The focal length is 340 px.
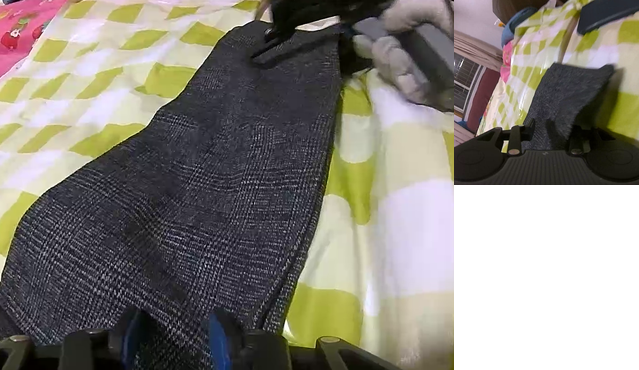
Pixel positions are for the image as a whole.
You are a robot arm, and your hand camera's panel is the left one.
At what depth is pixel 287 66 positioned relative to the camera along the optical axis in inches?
11.75

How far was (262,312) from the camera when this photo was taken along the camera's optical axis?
0.480 feet

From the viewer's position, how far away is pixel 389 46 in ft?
0.71

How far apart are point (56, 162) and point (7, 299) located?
142 mm

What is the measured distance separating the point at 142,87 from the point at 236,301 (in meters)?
0.29

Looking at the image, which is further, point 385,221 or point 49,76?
point 49,76

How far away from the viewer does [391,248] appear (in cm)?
14.1

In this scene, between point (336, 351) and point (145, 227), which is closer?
point (336, 351)

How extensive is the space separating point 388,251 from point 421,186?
3.6 cm

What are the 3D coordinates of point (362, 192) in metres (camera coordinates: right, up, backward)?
(0.078, -0.002, -0.187)

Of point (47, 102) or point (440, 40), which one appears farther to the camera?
point (47, 102)

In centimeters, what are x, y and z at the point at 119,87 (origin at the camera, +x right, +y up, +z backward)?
(-12.5, 12.0, -38.9)

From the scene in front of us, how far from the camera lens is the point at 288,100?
0.859 ft

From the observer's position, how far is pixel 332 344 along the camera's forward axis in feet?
0.30

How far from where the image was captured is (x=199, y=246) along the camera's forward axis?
0.18 m

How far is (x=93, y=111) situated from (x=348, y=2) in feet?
0.95

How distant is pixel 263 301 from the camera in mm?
150
